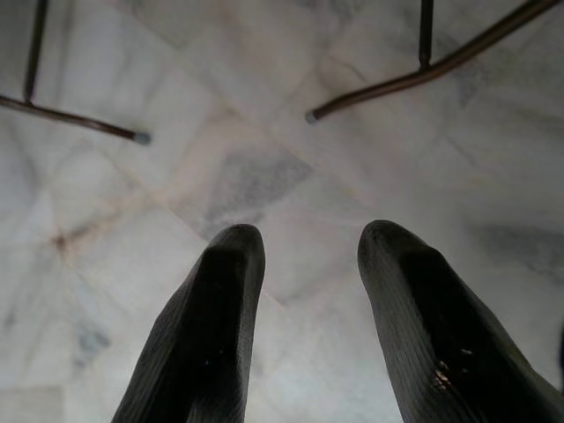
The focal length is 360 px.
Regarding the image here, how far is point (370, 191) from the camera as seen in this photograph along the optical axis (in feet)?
2.376

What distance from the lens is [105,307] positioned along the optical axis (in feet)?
2.683

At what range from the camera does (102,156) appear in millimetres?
863

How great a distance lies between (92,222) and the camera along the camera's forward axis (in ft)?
2.780

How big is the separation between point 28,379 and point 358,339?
770mm

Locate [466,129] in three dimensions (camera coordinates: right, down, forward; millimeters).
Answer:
(399, -180, 789)

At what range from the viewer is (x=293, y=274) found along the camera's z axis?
28.32 inches

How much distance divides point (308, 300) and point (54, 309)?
609 millimetres

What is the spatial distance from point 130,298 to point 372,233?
32.55 inches

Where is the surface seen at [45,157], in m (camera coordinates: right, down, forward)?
(-0.598, -0.133, 0.892)

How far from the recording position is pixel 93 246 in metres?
0.840

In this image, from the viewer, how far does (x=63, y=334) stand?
831 millimetres

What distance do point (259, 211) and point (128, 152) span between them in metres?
0.359

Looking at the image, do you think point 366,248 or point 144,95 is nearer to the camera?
point 366,248

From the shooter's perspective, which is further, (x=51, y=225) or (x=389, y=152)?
(x=51, y=225)

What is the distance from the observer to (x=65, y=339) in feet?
2.719

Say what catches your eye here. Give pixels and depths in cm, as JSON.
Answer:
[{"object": "pale tiled floor", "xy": [220, 176], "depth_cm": 80.3}]

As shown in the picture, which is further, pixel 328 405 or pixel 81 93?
pixel 81 93
